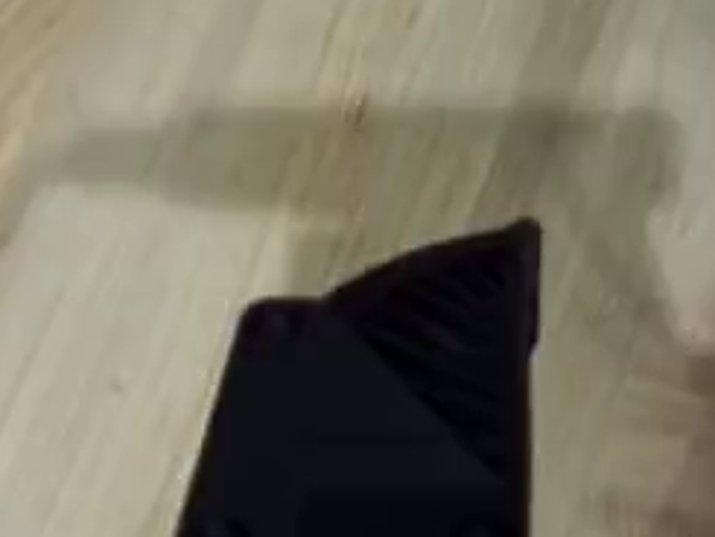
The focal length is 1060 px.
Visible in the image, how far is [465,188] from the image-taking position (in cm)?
30.3

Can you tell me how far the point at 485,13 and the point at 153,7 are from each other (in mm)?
94

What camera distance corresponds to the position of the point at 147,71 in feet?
1.018

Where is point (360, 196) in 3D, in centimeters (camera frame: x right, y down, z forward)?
(0.1, -2.0, 30.5)

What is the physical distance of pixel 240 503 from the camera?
0.124 meters

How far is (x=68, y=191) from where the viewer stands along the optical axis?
0.312 meters

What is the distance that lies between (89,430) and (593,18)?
18.2 centimetres

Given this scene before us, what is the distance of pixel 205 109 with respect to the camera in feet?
1.013

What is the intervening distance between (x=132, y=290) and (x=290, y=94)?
0.069m

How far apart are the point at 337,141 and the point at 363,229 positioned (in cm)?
2.6

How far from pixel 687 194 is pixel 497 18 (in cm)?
7.5

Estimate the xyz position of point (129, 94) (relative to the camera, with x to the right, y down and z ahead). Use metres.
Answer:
(-0.062, -0.049, 0.311)

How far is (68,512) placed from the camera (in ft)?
1.025

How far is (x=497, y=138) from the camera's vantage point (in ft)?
0.991

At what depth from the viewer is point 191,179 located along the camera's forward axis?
0.309 m

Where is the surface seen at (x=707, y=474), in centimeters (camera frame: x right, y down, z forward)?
(10.0, 6.0, 29.8)

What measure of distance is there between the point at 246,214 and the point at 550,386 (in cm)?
9.9

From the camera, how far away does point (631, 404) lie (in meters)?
0.299
